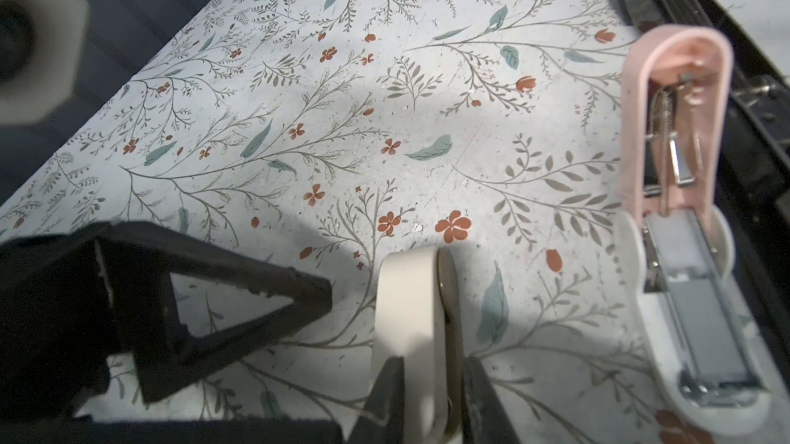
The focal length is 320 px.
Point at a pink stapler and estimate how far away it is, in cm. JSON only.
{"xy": [672, 228], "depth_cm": 10.7}
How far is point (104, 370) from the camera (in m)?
0.124
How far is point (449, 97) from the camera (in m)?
0.202
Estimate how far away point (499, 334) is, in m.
0.127
